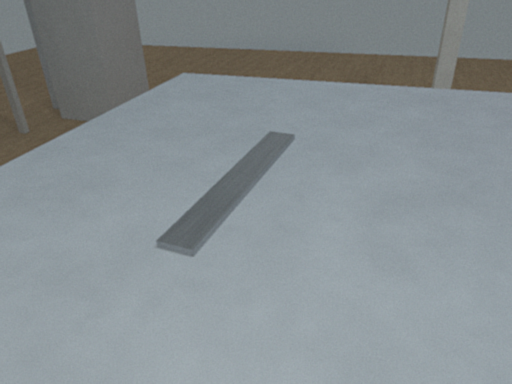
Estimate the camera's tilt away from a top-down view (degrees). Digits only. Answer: 60
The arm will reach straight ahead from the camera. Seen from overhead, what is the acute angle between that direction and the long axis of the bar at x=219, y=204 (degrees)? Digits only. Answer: 24
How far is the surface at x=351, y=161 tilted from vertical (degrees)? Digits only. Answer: 90
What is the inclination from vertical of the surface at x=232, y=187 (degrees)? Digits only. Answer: 90
